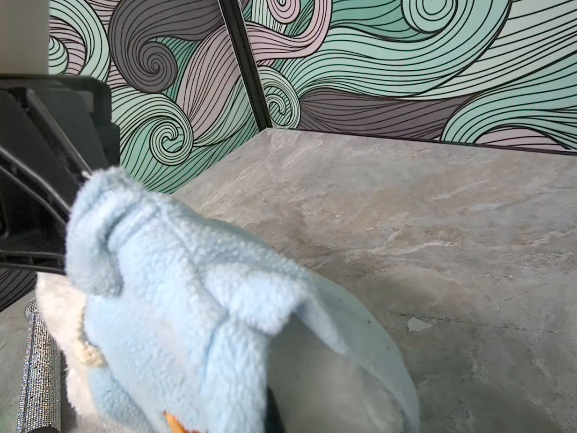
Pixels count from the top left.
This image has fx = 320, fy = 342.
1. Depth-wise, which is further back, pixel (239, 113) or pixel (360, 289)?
Pixel (239, 113).
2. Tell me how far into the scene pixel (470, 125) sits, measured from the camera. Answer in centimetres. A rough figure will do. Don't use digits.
Fifty-five centimetres.
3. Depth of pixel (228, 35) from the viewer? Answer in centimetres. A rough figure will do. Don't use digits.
Seventy-six centimetres.
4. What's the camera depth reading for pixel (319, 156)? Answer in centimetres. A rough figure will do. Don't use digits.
Sixty-two centimetres.
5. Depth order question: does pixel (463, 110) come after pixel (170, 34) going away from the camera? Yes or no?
No.
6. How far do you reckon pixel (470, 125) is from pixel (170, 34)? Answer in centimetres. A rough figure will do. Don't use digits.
Sixty centimetres.
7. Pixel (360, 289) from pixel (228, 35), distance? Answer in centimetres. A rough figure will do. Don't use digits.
Sixty-six centimetres.
